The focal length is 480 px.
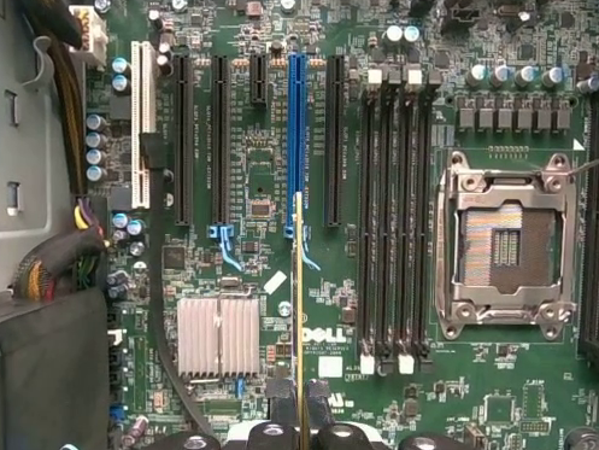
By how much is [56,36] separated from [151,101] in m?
0.054

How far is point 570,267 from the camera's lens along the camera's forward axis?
0.887 feet

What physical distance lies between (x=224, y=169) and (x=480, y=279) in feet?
0.499

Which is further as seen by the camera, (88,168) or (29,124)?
(88,168)

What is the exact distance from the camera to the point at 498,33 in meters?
0.268

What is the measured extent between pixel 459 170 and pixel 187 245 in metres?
0.155

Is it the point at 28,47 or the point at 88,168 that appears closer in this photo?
the point at 28,47

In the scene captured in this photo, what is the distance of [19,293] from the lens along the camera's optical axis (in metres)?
0.190

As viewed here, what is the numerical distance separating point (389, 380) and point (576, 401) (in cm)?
10.8

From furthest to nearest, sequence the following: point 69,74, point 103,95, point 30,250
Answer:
point 103,95 → point 69,74 → point 30,250

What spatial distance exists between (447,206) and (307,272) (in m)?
0.081

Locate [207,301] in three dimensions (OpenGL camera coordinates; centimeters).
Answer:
(-5.0, -4.2, -25.7)

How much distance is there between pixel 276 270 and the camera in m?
0.264

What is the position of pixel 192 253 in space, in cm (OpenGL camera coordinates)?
(-6.0, -1.6, -26.2)

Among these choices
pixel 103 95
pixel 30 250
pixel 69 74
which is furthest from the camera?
pixel 103 95

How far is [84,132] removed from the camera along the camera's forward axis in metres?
0.254

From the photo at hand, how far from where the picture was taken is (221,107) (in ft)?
0.839

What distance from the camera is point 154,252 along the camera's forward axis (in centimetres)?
25.3

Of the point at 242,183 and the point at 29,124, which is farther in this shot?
the point at 242,183

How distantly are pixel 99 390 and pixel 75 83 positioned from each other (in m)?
0.155

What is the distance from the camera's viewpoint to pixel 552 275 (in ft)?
0.884

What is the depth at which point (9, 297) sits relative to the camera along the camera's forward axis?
18.7 centimetres

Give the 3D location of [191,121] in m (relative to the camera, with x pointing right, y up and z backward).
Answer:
(-0.059, 0.056, -0.256)
